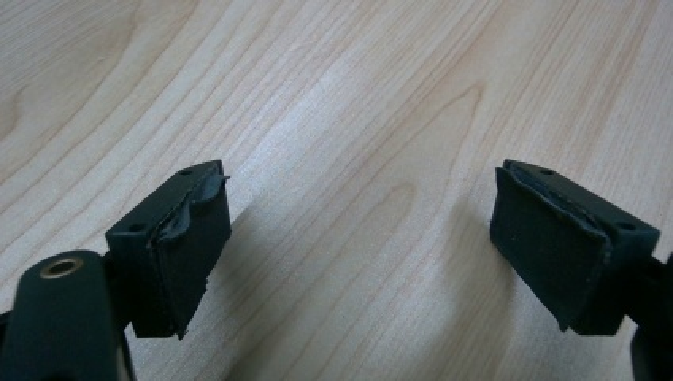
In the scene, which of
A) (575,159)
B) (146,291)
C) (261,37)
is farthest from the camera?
(261,37)

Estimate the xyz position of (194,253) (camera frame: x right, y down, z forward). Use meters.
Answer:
(-0.030, 0.014, 0.074)

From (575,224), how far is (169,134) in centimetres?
11.5

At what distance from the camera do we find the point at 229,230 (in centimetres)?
10.0

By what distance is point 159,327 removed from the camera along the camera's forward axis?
0.066 m

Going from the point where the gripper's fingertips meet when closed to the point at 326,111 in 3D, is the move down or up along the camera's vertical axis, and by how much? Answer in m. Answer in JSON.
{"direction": "up", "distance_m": 0.033}

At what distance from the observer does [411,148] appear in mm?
112

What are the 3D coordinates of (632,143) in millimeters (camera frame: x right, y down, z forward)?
(99, -15, 113)

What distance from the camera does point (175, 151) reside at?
11.1 cm

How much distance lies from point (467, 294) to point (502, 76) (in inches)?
3.16

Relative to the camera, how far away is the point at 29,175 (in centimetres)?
10.8

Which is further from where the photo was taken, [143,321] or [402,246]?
[402,246]

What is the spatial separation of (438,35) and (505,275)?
9.2 cm

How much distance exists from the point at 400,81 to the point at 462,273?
69 mm

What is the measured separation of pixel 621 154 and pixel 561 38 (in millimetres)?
52

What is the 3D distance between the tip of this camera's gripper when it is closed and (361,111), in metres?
0.034

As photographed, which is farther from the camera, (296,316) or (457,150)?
(457,150)

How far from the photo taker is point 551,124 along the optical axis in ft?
0.382

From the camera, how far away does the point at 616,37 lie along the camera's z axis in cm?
13.3

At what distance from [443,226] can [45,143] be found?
0.131 metres

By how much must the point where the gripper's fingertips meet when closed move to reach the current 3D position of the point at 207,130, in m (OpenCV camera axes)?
(-0.053, -0.026, 0.002)

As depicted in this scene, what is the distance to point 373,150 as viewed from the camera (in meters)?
0.112

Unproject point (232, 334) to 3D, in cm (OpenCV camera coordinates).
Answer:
(-2.7, 3.8, 9.0)

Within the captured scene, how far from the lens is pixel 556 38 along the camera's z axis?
0.132 meters

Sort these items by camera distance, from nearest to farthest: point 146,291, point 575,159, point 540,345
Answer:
point 146,291 → point 540,345 → point 575,159

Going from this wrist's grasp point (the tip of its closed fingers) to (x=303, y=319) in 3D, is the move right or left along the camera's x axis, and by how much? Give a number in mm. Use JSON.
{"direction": "left", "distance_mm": 19}

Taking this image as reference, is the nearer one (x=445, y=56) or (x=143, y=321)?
(x=143, y=321)
